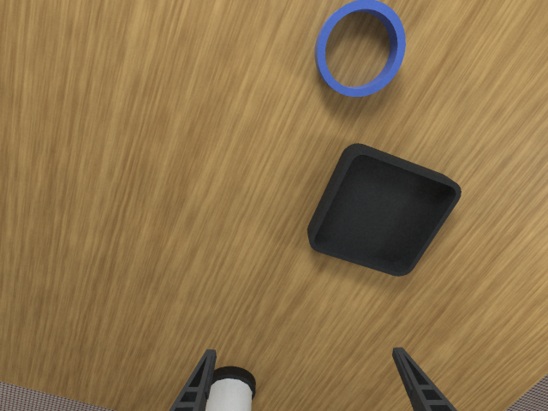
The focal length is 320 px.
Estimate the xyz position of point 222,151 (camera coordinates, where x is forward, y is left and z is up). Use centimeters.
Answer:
(40.9, 6.6, 6.9)

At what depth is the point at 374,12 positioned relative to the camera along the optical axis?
0.33 metres

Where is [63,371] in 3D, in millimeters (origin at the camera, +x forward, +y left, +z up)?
(577, 376, -296)

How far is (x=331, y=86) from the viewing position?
0.35m

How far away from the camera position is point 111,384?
1.944 ft

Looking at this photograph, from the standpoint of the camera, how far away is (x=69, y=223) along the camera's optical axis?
1.481 ft

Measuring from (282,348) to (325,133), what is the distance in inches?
14.78

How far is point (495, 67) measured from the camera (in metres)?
0.37

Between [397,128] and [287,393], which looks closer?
[397,128]

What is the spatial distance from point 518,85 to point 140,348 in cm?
66.9

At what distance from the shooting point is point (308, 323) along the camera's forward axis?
53.3 centimetres

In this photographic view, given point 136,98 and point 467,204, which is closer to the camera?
point 136,98

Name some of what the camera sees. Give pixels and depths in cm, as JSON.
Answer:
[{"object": "tray", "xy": [381, 211], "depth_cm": 44.3}]

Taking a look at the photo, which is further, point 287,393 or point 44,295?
point 287,393

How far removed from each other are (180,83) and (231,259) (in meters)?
0.25

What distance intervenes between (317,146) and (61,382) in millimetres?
622

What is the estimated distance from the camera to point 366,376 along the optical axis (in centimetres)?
58.8

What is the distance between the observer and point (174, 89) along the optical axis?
1.238 ft
